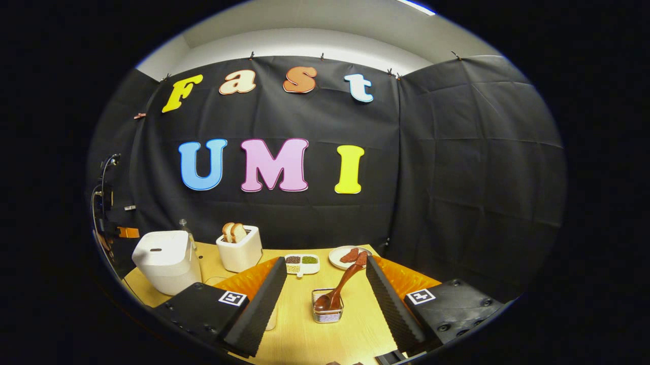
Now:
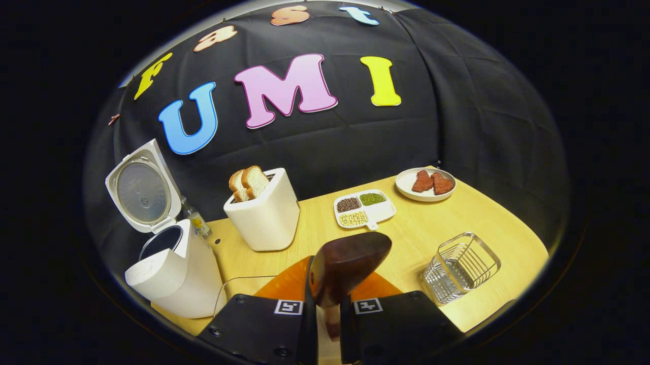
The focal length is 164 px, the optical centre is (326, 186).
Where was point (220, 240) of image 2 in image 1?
[202, 257]
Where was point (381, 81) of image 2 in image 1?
[348, 171]
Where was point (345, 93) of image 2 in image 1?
[316, 179]
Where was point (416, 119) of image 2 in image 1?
[371, 203]
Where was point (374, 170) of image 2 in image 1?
[324, 238]
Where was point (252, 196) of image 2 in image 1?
[234, 241]
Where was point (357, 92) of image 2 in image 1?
[326, 179]
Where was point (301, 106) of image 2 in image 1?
[281, 185]
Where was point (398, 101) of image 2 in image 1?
[357, 190]
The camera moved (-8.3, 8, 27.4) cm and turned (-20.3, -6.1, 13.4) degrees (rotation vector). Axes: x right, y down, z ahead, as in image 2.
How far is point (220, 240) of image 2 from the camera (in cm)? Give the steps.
In image 1: (202, 257)
Lens distortion: too large to triangulate
Depth ~ 43.7 cm
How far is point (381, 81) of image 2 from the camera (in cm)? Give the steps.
In image 1: (348, 171)
Lens distortion: too large to triangulate
Depth ~ 55.9 cm
